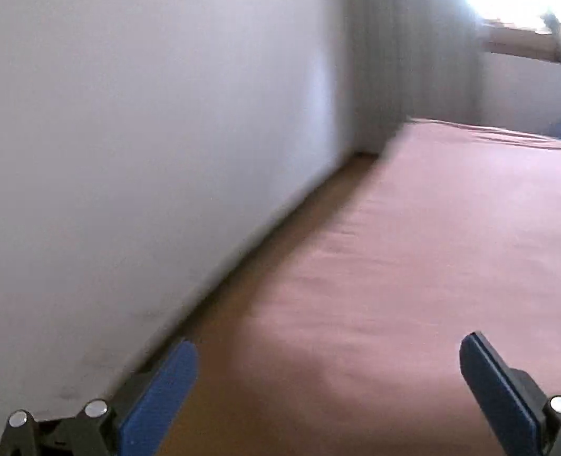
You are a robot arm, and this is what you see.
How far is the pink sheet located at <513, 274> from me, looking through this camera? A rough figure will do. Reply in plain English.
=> The range from the camera to the pink sheet located at <513, 274> is 50 cm.
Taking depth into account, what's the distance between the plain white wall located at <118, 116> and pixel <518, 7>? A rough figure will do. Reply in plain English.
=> The real-world distance between the plain white wall located at <118, 116> and pixel <518, 7> is approximately 262 cm.
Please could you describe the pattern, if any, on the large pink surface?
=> Plain, with slight wrinkles
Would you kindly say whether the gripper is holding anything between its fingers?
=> No, the gripper's fingers are empty.
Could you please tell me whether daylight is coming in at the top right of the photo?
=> Yes, it is.
